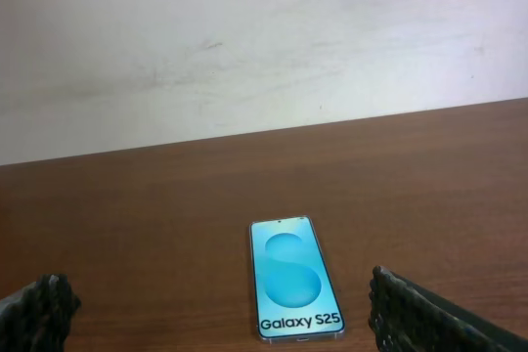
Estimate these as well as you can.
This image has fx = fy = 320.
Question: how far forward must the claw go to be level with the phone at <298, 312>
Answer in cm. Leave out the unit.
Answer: 12.1

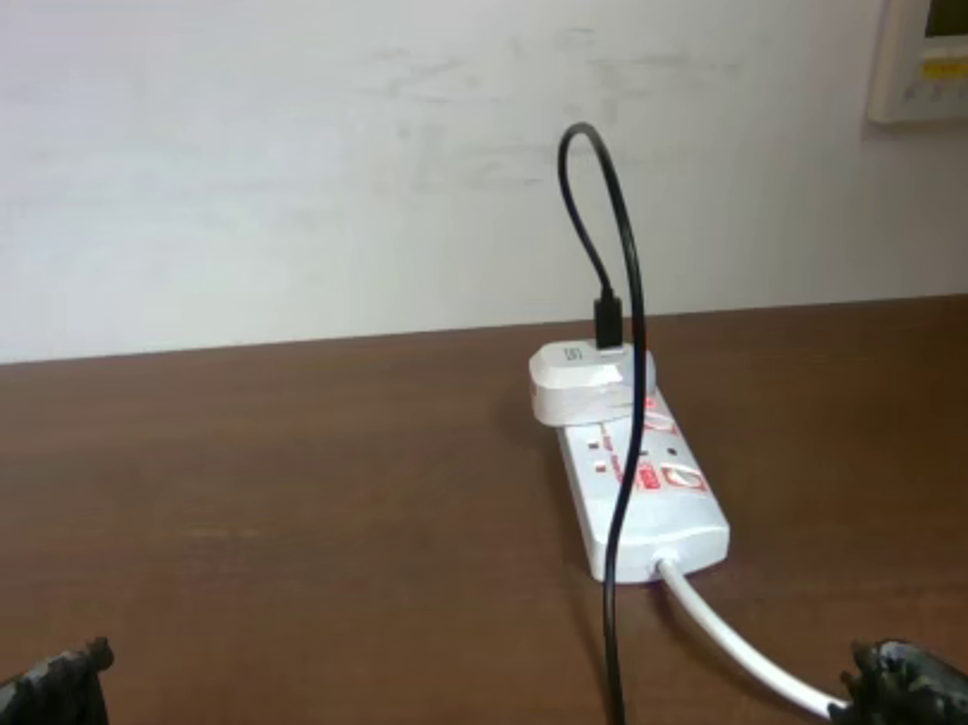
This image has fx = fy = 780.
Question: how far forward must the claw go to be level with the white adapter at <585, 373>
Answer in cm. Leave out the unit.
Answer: 32.3

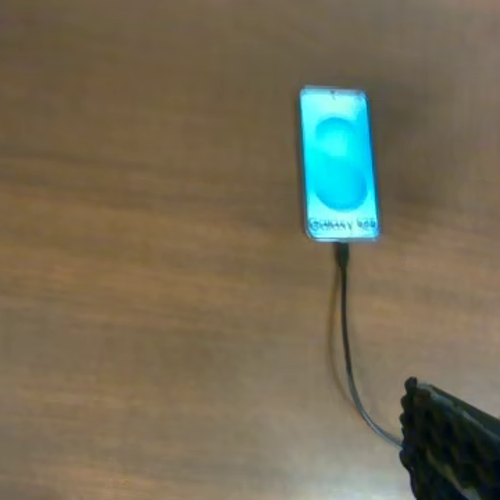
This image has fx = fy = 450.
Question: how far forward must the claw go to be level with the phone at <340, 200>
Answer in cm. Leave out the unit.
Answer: 32.8

